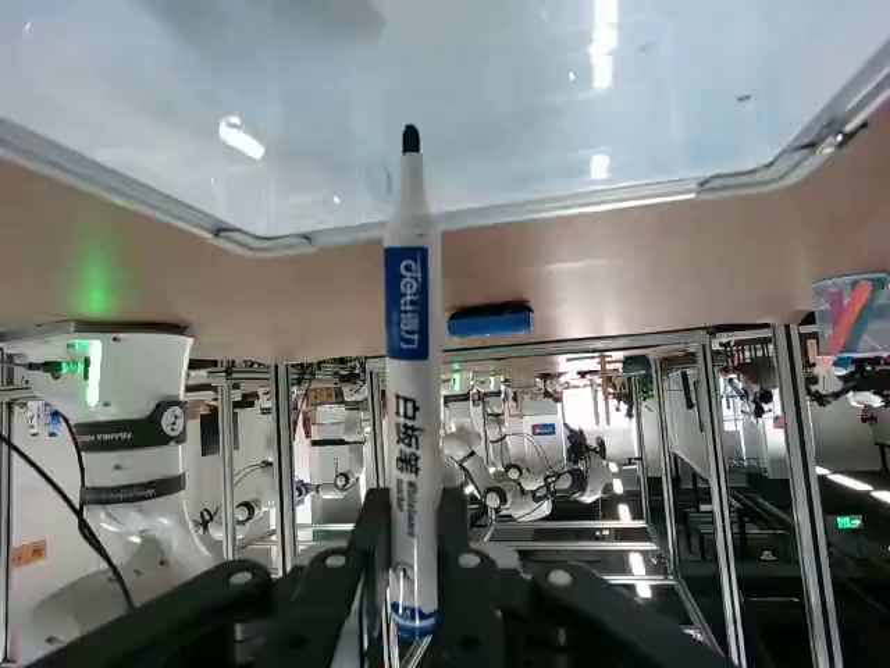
* **the blue eraser observed depth:** 66.2 centimetres
* **the marker_width:** 1.3 centimetres
* **lens-to-marker distance:** 12.8 centimetres
* **longest extent of the marker:** 13.0 centimetres
